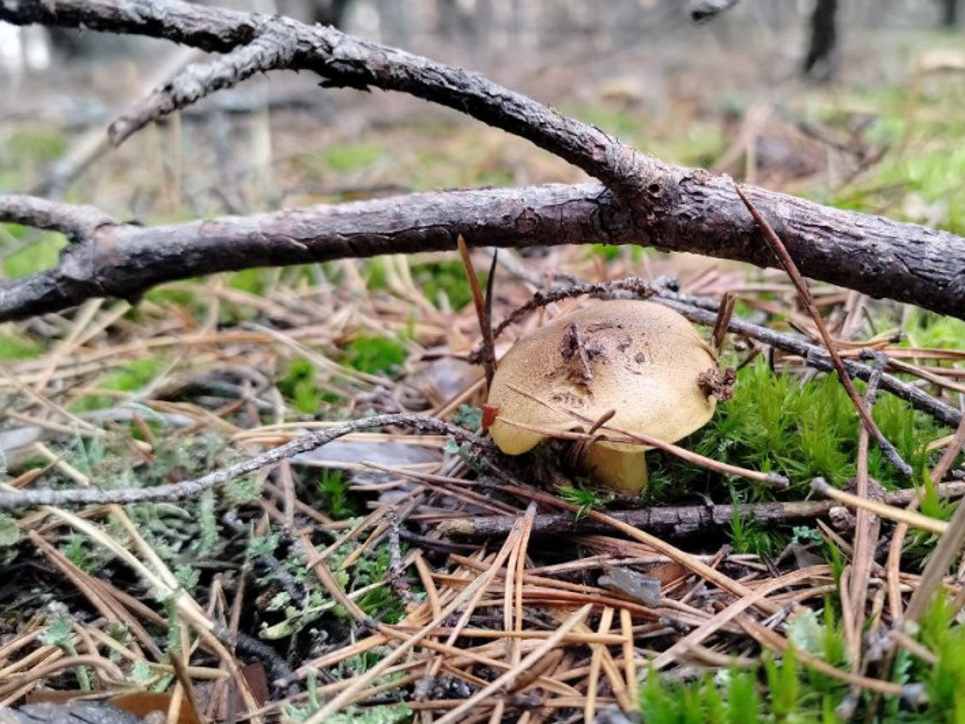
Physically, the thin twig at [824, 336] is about 7.1cm in length.
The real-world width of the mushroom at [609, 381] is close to 5.0cm.
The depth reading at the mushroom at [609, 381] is 20.9cm.
